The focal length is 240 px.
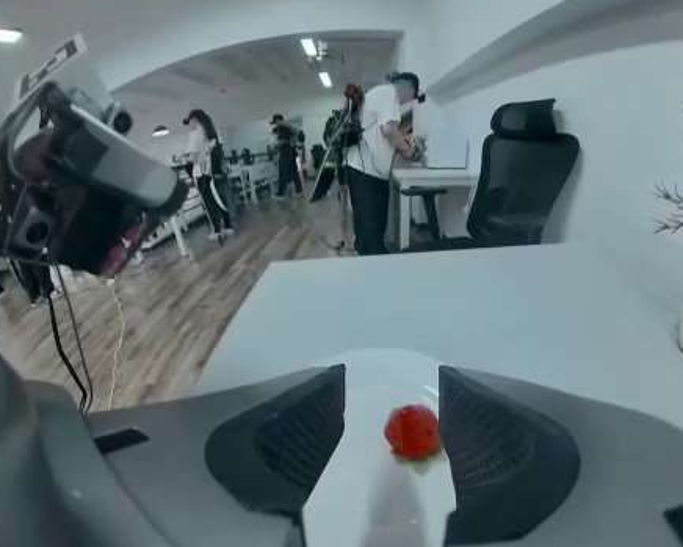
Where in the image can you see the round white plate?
(375,525)

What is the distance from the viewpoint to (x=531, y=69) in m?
0.641

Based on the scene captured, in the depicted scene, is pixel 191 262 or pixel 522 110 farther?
pixel 191 262

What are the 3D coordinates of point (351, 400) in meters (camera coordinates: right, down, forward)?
(0.005, 0.090, 0.159)

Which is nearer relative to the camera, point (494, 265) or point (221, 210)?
point (494, 265)

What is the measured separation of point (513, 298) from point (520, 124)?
1002mm

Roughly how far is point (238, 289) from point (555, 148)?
2176 mm

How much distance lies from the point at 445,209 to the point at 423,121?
1.003 metres

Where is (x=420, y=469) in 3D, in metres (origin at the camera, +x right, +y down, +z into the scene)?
(0.039, 0.113, 0.110)

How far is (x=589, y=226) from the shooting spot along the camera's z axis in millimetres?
560

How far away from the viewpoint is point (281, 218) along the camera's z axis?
3648mm

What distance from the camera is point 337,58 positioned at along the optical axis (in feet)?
11.669

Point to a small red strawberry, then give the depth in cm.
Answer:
(412, 433), 12.0 cm

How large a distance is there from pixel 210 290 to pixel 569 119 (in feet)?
8.202

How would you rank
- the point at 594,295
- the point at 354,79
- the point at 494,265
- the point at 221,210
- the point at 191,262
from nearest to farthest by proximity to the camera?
the point at 594,295
the point at 494,265
the point at 191,262
the point at 221,210
the point at 354,79

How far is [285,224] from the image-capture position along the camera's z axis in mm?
3321

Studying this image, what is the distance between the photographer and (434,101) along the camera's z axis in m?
1.879

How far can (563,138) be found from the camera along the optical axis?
1.854ft

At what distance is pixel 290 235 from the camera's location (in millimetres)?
2918
